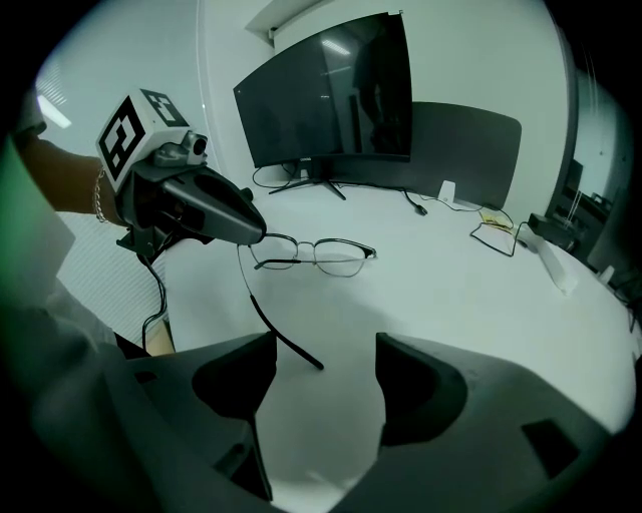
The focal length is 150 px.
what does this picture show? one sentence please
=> a white table with a pair of glasses on it, a dark curved monitor behind, and two grippers, one of which has a black and white marker cube and is at the glasses.
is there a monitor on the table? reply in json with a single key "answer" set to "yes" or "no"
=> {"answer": "yes"}
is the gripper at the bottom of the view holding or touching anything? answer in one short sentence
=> no, its jaws are open and empty.
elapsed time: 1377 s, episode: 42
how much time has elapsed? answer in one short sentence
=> 1377 s have elapsed.
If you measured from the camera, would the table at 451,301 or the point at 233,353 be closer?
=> point at 233,353
